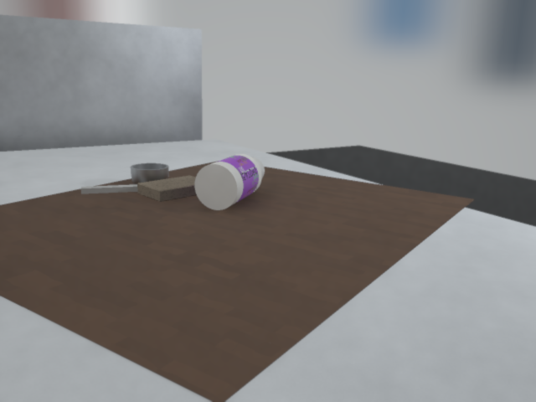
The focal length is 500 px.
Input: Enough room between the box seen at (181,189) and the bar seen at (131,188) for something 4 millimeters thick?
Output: yes
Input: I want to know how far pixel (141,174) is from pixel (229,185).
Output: 137 millimeters
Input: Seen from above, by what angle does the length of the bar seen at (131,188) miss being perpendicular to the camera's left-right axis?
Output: 73 degrees
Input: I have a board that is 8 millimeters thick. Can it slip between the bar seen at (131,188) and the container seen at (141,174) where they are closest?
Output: no
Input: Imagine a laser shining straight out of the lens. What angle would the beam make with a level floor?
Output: 15 degrees
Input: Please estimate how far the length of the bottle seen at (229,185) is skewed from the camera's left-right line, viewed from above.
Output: 70 degrees
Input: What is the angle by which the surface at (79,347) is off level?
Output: 0 degrees
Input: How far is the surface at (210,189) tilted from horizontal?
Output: 90 degrees
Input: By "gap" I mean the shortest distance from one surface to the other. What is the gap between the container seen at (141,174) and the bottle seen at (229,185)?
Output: 72 millimeters
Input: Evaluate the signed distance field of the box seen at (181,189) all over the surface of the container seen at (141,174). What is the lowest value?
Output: 9 millimeters
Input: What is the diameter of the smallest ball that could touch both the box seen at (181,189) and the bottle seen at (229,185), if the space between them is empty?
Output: 13 millimeters
